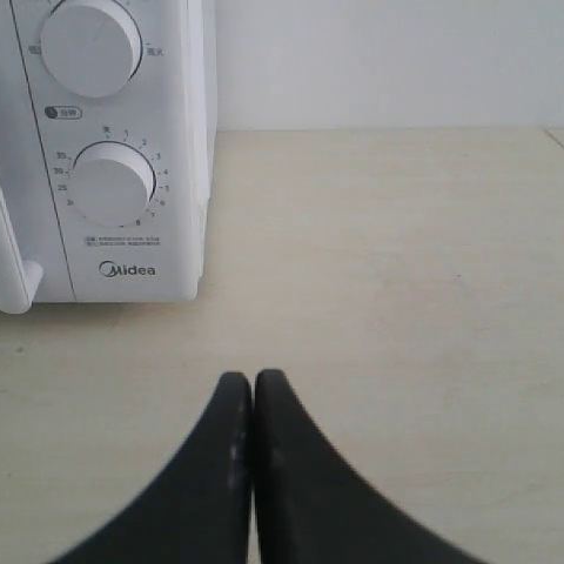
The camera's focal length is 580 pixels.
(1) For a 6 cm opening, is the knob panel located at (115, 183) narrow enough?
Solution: yes
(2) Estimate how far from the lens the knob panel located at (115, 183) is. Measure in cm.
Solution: 31.7 cm
